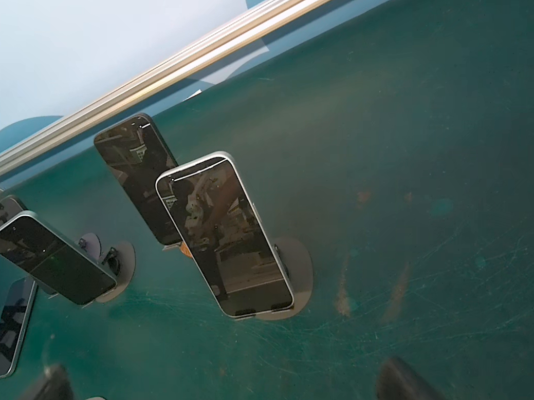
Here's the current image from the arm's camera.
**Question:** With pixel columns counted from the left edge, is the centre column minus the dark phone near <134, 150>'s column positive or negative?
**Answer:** Positive

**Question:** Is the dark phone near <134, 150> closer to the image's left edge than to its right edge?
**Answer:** Yes

